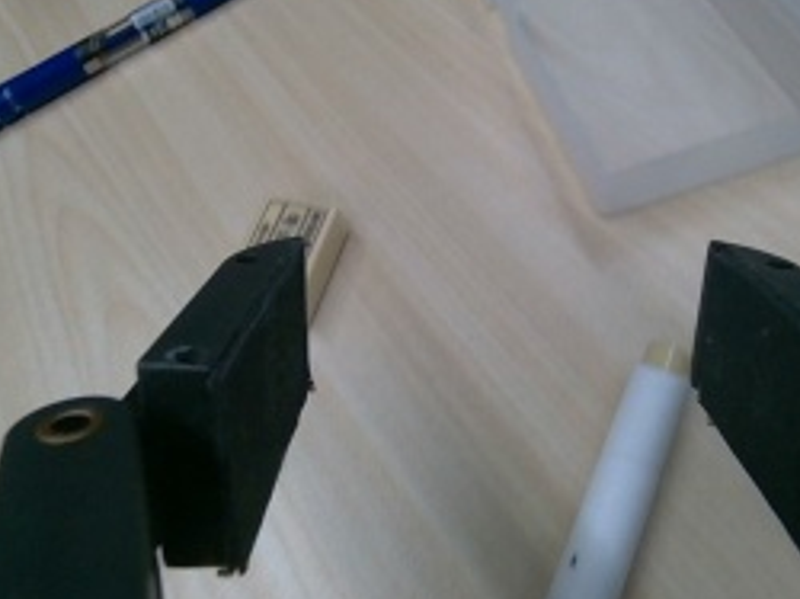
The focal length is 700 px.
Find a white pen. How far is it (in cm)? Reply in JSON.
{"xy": [622, 491], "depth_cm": 13.9}
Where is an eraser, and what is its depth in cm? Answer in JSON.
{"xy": [302, 219], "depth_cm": 18.6}
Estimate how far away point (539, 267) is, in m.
0.18
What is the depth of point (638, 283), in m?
0.18
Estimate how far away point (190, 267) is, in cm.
19.8
